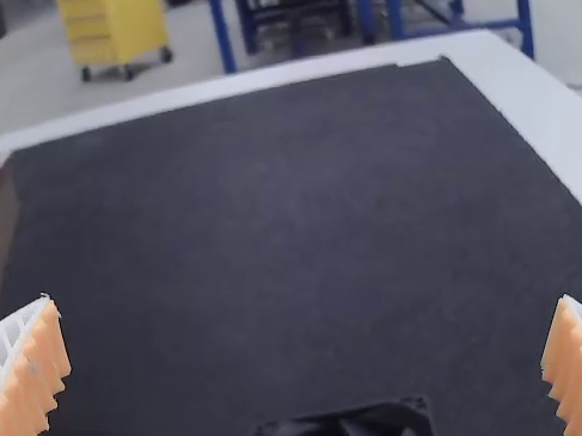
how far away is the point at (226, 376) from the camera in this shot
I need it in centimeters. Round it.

Roughly 43 cm.

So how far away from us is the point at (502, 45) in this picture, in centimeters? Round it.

Roughly 100 cm.

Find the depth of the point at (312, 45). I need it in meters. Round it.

Roughly 3.29 m.

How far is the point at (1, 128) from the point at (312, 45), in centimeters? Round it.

Roughly 180 cm.

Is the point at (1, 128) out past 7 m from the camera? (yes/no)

No.

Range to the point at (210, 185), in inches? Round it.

Roughly 28 in.

